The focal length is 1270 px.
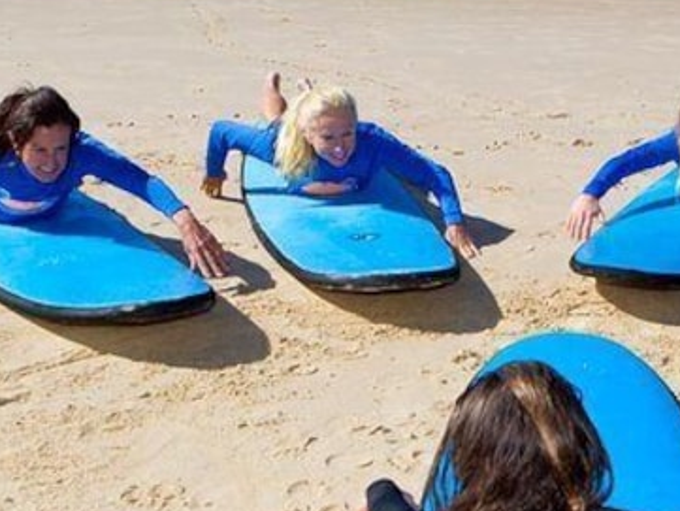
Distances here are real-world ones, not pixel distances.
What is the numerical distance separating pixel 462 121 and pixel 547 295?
2837mm

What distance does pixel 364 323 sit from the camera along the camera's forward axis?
228 inches

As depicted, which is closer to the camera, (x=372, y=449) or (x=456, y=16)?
(x=372, y=449)

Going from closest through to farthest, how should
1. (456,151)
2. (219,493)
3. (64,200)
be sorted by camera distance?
(219,493) < (64,200) < (456,151)

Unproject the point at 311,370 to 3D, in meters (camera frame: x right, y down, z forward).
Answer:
(-0.11, 0.48, 5.39)

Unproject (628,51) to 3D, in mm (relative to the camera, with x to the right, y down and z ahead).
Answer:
(2407, -1703, 10362)

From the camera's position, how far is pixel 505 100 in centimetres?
905

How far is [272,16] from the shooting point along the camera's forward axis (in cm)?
1197

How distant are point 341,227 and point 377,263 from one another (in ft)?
1.70

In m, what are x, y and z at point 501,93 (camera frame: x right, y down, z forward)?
(1.19, -1.19, 9.24)

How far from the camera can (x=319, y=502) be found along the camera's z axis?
4.40m

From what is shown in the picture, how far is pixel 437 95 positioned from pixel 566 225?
10.1ft

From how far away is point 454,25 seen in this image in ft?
37.6

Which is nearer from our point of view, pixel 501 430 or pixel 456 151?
pixel 501 430

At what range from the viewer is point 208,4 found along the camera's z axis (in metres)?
12.5

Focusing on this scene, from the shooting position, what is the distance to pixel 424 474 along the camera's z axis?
14.8 feet

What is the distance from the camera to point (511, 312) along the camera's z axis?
588 centimetres

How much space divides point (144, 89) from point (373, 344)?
15.0ft

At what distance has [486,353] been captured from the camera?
5.44 meters

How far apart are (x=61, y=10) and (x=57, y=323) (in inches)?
288

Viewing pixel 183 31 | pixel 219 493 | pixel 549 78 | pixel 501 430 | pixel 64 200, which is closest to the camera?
pixel 501 430

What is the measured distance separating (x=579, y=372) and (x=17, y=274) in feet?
8.65

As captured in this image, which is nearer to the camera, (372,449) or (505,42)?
(372,449)
